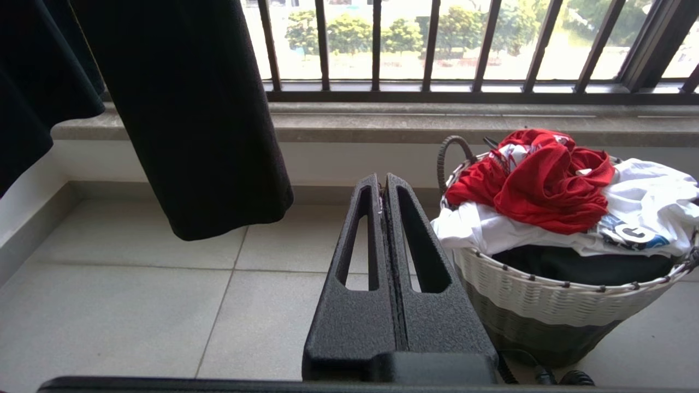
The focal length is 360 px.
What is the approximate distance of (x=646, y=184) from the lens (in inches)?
22.92

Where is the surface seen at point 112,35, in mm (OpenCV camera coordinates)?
(-143, -100, 215)

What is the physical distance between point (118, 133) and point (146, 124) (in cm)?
83.8

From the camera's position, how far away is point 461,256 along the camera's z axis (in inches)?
22.97

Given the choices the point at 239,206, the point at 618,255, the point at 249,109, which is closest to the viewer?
the point at 249,109

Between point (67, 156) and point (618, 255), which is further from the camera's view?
point (67, 156)

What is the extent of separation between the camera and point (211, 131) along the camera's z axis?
0.839ft

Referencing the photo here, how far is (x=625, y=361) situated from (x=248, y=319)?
81.7 cm

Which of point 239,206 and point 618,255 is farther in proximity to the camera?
point 618,255

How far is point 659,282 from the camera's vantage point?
0.466 m

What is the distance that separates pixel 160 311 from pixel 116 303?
124mm

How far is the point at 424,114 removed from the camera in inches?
35.79

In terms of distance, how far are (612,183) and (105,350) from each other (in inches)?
42.53

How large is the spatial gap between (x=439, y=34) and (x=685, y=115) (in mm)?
649

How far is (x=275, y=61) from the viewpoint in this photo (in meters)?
0.867

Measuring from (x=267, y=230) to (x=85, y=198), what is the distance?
2.031ft

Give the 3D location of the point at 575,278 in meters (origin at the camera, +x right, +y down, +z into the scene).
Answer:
(0.327, 0.112, 0.506)

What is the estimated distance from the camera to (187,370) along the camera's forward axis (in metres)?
0.757

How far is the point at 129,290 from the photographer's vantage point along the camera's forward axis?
89.1cm

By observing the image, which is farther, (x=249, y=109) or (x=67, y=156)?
(x=67, y=156)

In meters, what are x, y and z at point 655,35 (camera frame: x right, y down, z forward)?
(0.703, -0.378, 0.807)

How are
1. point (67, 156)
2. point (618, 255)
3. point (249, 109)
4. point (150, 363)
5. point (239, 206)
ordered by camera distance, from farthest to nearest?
point (67, 156)
point (150, 363)
point (618, 255)
point (239, 206)
point (249, 109)

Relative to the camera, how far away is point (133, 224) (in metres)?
1.041
